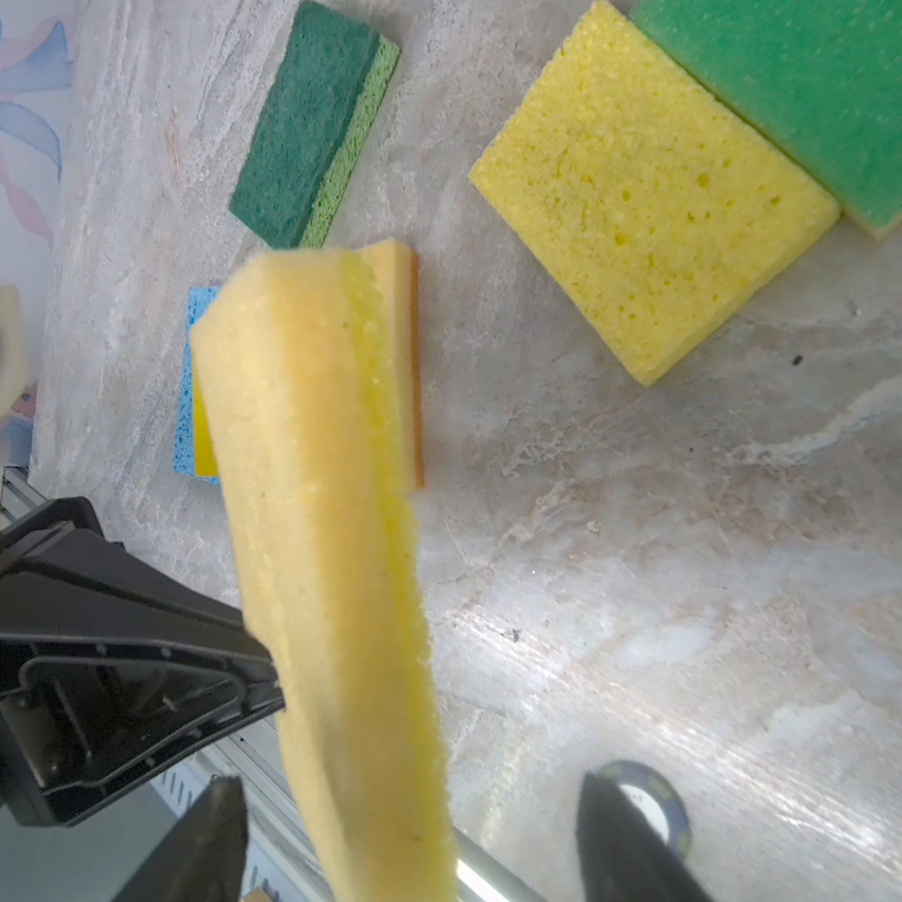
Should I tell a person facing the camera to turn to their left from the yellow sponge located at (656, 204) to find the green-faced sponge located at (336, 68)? no
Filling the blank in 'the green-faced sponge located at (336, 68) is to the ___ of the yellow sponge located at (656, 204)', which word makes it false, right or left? right
